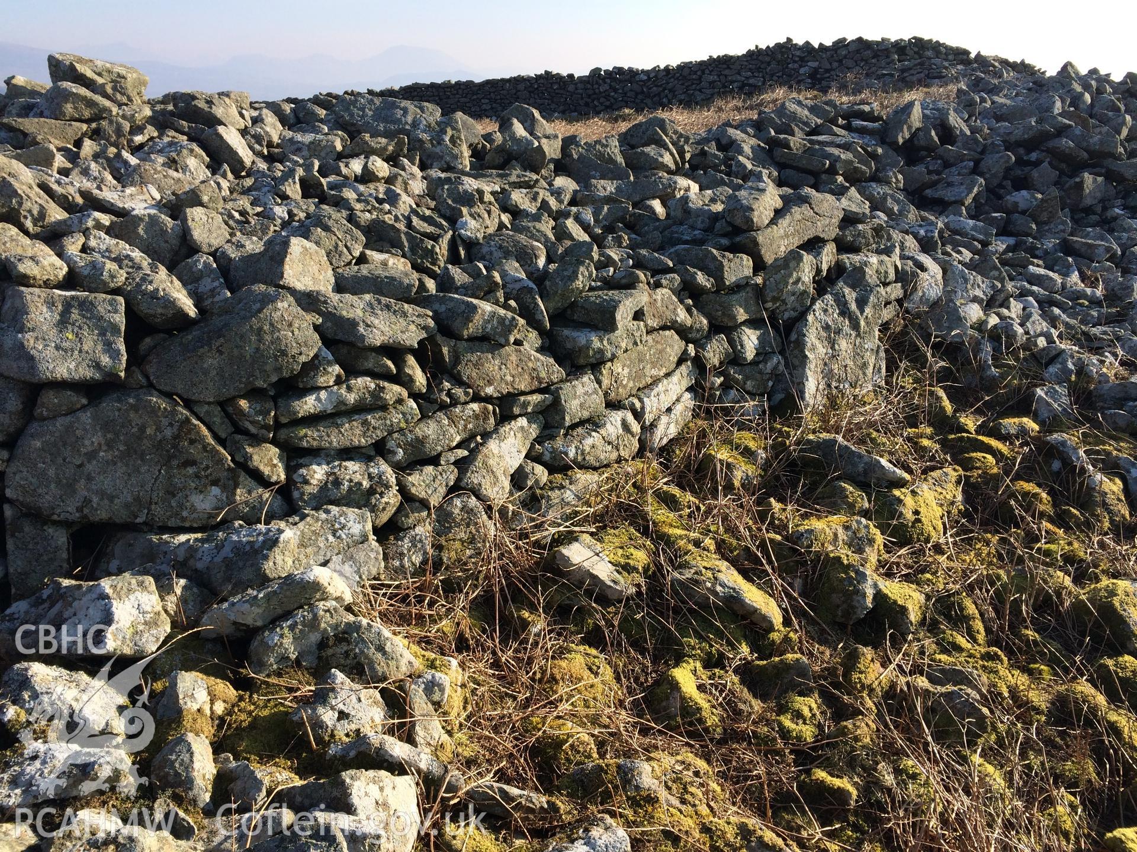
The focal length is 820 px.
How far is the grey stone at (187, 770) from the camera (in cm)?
248.6
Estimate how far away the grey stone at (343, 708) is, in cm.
285.4
